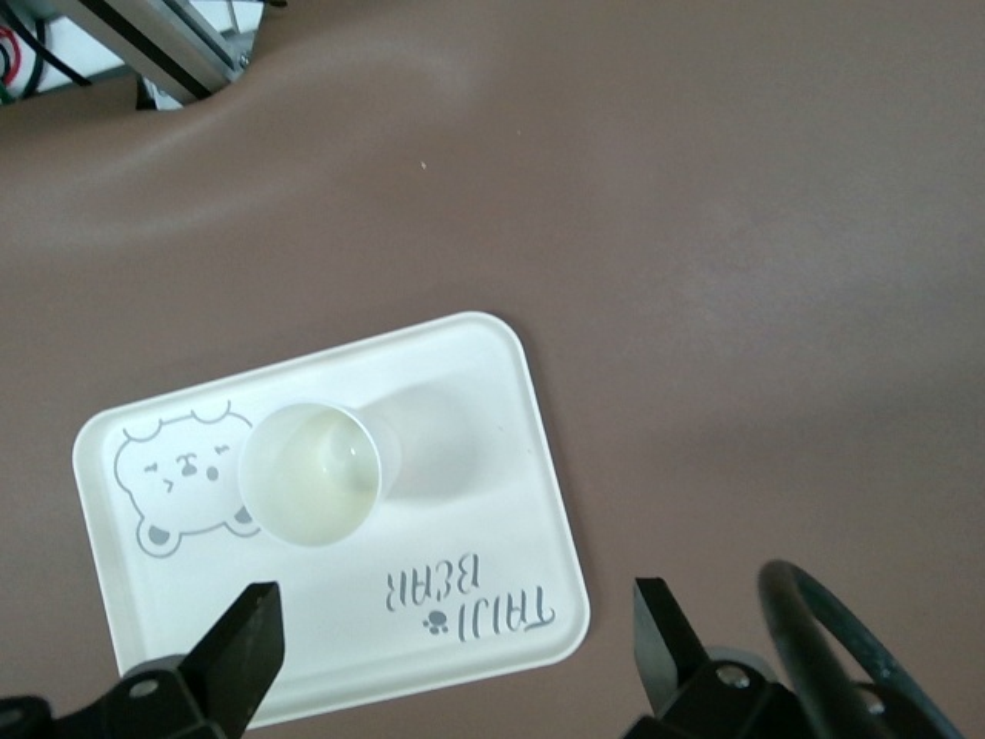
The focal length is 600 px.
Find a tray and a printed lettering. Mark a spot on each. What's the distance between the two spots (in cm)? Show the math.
Tray: pixel (507, 402), depth ≈ 37.7 cm
Printed lettering: pixel (468, 573), depth ≈ 37.7 cm
Offset in the image plane ≈ 11.1 cm
Depth offset = 37.7 - 37.7 = 0.0 cm
Distance = sqrt(offset in the image plane^2 + depth offset^2) = sqrt(11.1^2 + 0.0^2) = 11.1 cm
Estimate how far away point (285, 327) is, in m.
0.40
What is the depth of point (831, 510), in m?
0.36
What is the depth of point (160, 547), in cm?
39.9
